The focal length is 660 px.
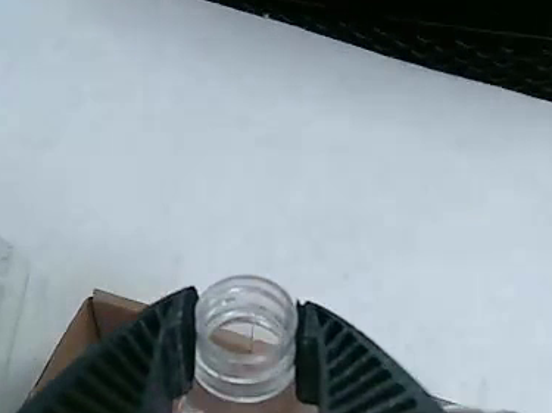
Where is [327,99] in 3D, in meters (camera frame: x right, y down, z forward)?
(0.029, -0.060, 0.373)

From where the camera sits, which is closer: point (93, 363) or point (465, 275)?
point (93, 363)

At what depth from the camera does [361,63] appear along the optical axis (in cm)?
39.3

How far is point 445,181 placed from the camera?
34.0cm

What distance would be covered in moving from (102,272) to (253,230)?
7.2 centimetres

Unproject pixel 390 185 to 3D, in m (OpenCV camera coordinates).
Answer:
(0.058, -0.010, 0.336)

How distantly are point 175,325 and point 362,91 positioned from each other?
273 mm

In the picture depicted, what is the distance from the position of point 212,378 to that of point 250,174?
0.659 ft

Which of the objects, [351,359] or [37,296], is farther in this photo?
[37,296]

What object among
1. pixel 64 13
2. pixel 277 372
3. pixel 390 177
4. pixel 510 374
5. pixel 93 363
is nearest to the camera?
pixel 93 363

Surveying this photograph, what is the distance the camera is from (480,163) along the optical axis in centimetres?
34.9

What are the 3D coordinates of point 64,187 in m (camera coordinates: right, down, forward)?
(-0.103, -0.009, 0.323)

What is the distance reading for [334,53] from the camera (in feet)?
1.30

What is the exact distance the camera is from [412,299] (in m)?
0.29

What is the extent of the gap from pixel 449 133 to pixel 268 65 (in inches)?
4.34

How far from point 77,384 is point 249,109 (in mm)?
272

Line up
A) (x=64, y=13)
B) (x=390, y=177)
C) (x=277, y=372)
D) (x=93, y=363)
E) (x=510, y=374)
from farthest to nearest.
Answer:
1. (x=64, y=13)
2. (x=390, y=177)
3. (x=510, y=374)
4. (x=277, y=372)
5. (x=93, y=363)

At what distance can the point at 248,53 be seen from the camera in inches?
15.48

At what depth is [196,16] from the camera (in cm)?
41.2

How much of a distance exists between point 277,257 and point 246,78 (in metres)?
0.12

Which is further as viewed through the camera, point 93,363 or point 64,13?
point 64,13

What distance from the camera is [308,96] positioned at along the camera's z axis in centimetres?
37.4

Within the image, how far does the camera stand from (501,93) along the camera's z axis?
0.38m
